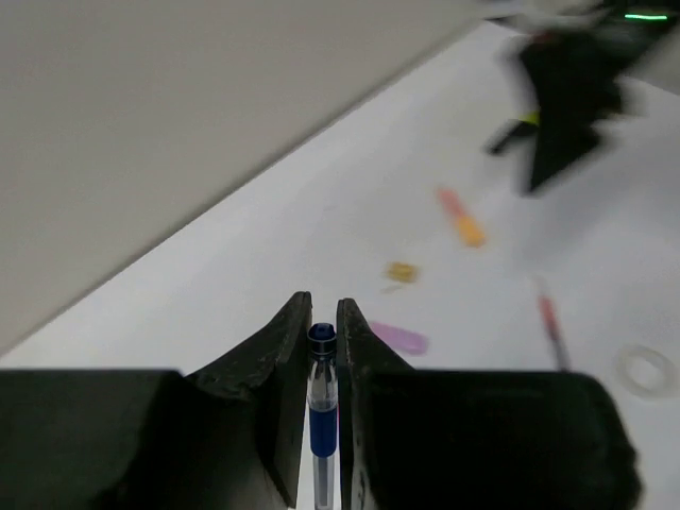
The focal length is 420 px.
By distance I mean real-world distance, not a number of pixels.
the spot at (82, 334)–the spot at (221, 241) distance = 24.1 centimeters
depth of the spot at (82, 334) = 60.5 centimeters
the spot at (512, 442) distance from viewpoint = 3.0 centimeters
the spot at (306, 215) camera range = 64.6 centimeters
depth to the spot at (221, 241) = 64.8 centimeters
camera-to-spot at (278, 473) distance = 8.0 centimeters
